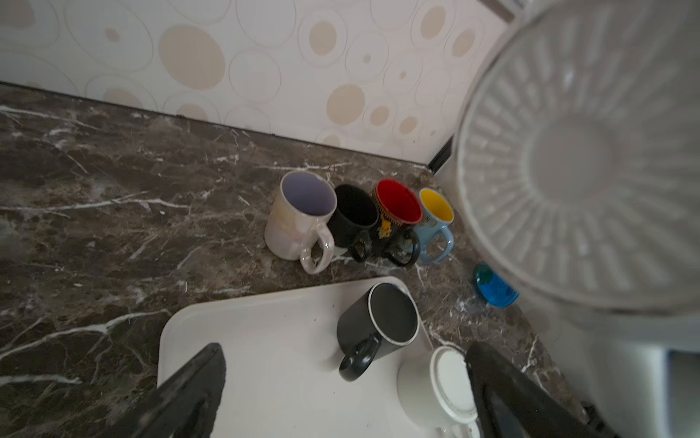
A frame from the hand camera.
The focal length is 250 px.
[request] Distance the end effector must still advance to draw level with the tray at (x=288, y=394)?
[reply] Around 11.8 cm
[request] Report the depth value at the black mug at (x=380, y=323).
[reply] Around 30.3 cm
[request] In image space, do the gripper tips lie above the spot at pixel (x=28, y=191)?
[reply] No
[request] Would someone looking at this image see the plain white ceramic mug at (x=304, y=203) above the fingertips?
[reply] Yes
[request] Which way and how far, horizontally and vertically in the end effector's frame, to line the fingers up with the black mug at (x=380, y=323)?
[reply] Right 4.4 cm, then down 15.5 cm
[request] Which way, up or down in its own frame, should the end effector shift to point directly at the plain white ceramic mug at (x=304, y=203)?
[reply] Down
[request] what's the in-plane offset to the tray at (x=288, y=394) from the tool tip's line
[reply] Left 7.0 cm, then down 22.6 cm
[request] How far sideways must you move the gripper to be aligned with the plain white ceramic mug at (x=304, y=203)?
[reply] Left 6.5 cm
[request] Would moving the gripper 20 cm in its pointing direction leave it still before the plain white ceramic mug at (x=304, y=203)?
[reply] Yes
